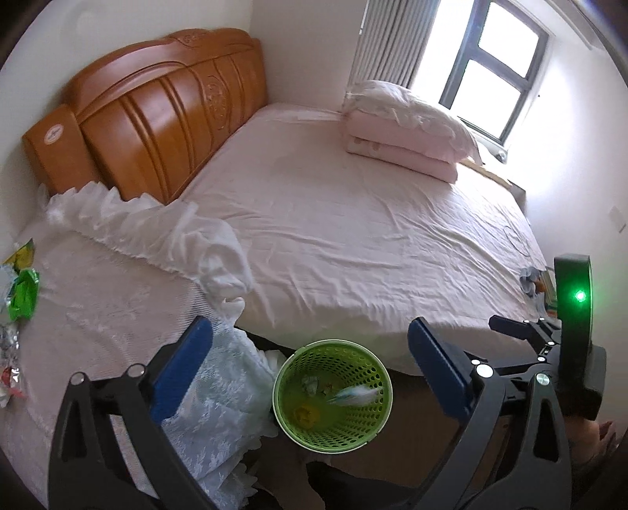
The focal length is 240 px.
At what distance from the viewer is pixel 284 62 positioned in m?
1.217

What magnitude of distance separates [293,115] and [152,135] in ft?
3.225

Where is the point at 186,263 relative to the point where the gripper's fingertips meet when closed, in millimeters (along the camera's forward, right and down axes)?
(123, -142, -26)

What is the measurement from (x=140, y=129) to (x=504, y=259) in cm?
147.2

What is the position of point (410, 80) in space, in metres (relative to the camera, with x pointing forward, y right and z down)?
(1.492, 0.846, -1.462)

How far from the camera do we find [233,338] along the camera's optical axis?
13.37 inches

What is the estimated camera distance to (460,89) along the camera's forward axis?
1.578 metres

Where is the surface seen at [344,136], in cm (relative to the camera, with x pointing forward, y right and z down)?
(114.3, 18.5, -62.2)

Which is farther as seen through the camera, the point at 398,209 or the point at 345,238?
the point at 398,209

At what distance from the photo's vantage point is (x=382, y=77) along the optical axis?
1.495 meters

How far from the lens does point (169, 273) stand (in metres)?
0.246

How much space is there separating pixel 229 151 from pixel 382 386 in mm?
1062

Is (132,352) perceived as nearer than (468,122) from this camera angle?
Yes

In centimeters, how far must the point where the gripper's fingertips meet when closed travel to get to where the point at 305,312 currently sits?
48.1

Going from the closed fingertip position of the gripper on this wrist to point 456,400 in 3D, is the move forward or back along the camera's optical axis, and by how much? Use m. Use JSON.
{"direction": "back", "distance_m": 0.068}

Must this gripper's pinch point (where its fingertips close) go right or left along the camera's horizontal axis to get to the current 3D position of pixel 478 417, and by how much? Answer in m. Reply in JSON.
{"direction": "right", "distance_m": 0.048}

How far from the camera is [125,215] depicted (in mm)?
274

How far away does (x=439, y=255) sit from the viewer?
30.83 inches

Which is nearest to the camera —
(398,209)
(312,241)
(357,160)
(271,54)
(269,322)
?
(269,322)

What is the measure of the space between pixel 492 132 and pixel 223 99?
264.6 centimetres

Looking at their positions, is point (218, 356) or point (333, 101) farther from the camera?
point (333, 101)

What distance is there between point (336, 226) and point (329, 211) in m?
0.073

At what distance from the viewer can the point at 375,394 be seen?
489mm

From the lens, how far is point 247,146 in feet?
3.351

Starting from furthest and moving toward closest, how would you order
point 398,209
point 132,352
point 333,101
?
point 333,101, point 398,209, point 132,352

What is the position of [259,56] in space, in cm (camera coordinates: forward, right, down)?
(111.2, -31.3, -125.6)

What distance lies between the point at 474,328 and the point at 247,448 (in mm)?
763
